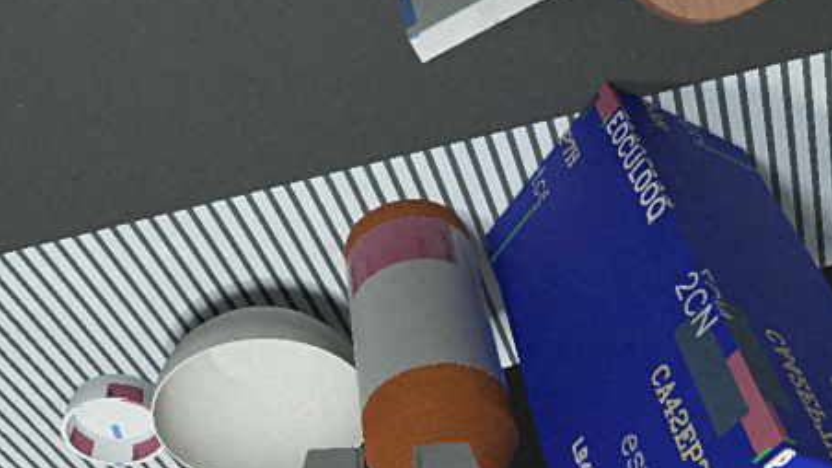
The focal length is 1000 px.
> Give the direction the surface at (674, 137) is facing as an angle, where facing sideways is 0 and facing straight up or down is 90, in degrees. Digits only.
0
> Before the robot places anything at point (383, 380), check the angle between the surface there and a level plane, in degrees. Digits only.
90
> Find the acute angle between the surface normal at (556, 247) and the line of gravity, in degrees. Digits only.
90
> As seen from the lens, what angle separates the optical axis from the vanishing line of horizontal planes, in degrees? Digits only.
50
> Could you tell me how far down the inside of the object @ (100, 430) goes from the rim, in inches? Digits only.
0.7
